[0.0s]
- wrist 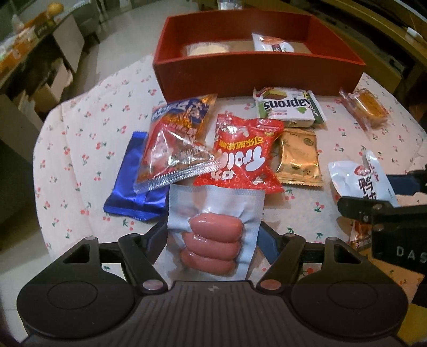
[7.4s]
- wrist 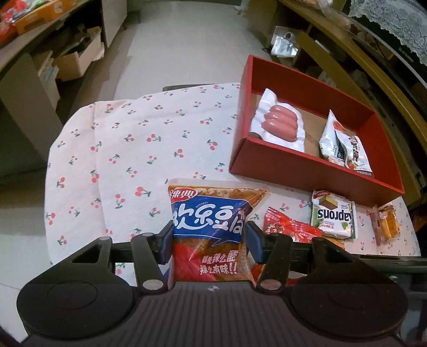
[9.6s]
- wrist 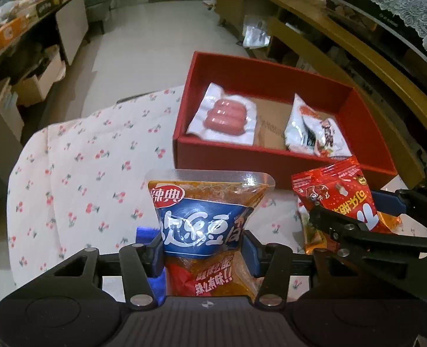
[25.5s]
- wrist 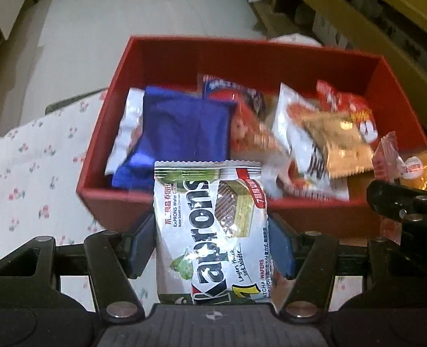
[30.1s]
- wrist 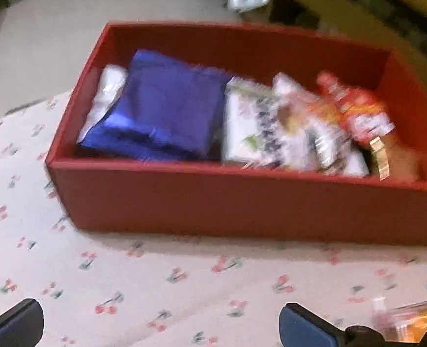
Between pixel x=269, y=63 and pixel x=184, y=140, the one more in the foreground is pixel x=184, y=140.
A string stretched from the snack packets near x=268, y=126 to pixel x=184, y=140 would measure 2.3 inches.
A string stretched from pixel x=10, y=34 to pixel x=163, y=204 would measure 47.5 inches.
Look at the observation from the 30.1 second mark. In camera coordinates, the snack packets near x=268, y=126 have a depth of 9.3 inches.
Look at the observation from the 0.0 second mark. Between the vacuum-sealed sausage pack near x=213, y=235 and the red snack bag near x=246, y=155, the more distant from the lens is the red snack bag.
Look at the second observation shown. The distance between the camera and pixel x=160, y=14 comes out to 45.9 inches.
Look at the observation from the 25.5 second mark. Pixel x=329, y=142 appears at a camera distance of 9.2 inches.
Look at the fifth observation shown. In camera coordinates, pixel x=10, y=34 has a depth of 42.4 inches.
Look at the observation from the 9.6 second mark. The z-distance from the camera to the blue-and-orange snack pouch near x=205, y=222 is 4.7 inches.
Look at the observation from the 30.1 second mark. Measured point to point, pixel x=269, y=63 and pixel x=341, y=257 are 7.6 inches apart.
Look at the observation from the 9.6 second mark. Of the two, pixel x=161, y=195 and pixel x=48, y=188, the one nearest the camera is pixel x=161, y=195.
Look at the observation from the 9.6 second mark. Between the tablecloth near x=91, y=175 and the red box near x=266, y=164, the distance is 8.0 inches.
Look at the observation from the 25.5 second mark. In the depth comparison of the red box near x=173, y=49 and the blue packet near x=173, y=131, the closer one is the blue packet.
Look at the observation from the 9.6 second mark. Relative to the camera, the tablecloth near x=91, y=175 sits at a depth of 9.3 inches.
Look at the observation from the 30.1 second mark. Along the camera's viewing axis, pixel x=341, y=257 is 9.5 inches out.
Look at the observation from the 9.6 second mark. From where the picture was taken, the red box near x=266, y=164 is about 8.4 inches away.
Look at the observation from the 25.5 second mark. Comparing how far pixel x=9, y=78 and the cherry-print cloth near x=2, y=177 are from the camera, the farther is pixel x=9, y=78.
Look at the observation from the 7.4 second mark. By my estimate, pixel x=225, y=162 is 9.7 inches from the camera.
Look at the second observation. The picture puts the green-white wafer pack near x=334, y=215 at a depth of 8.7 inches.
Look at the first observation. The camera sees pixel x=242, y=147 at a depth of 7.5 inches.
